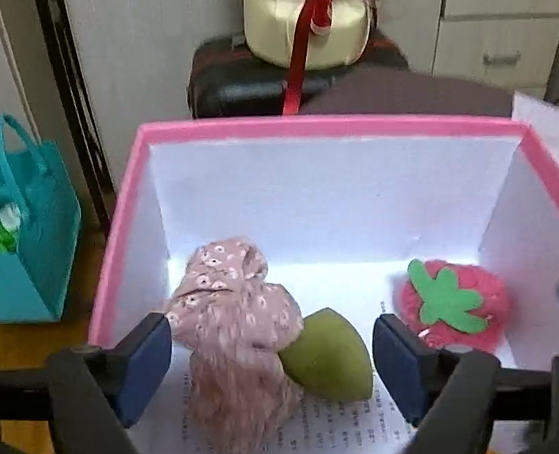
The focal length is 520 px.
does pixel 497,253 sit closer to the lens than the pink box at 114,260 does No.
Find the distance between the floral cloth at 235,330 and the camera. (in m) About 0.218 m.
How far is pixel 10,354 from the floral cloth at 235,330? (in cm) About 99.5 cm.
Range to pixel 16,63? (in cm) About 94.5 cm.
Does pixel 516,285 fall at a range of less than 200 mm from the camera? No.
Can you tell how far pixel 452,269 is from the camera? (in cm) About 27.6 cm.
